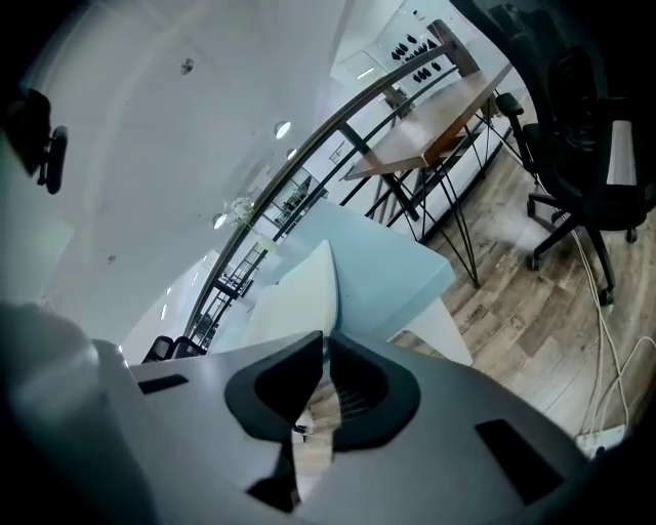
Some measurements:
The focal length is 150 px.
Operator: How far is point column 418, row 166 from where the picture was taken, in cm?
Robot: Maybe 27.3cm.
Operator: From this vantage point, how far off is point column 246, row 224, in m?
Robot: I'd estimate 0.630m.
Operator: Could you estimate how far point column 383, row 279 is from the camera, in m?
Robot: Roughly 0.136m.
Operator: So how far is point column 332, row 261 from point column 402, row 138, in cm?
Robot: That's roughly 52.0cm.
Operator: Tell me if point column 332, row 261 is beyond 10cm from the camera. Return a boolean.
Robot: True
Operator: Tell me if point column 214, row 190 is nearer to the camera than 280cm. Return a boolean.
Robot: False
